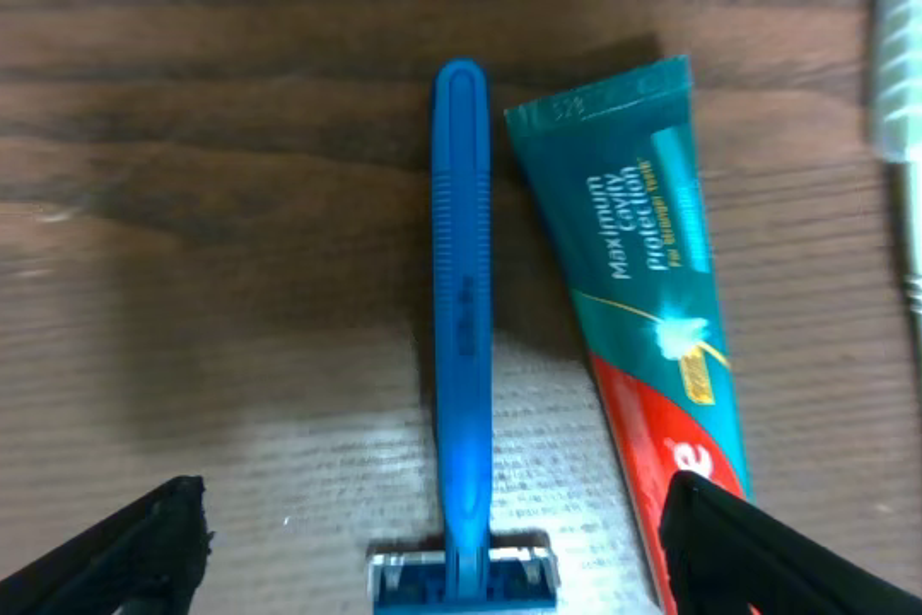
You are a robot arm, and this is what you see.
Nudging the toothbrush near (x=917, y=113) so it sits nearer the image's vertical centre line means moving it which way, left or right?
A) right B) left

B) left

The toothbrush near (x=917, y=113) gets reached by a sideways scan starting at the image centre if the scan goes which way, right or left?
A) left B) right

B) right

Viewing this photo on a small screen that starts at the top and scrolls down, which of the blue razor near (x=470, y=578) or the toothbrush near (x=917, y=113) comes into view last?
A) the toothbrush B) the blue razor

B) the blue razor

Which side edge, left or right, would the toothpaste tube near (x=601, y=135) leave the frame through if it took the shortest horizontal path out?
A) right B) left

A) right

Suppose the photo is turned upside down. Does the blue razor near (x=470, y=578) end up nearer the top than the toothbrush near (x=917, y=113)?
A) yes B) no

A) yes

With 12 o'clock as straight ahead, which is closer to the direction of the toothpaste tube near (x=601, y=135) for a viewer in front of the camera looking back at it: 3 o'clock or 9 o'clock?
A) 3 o'clock B) 9 o'clock

B) 9 o'clock

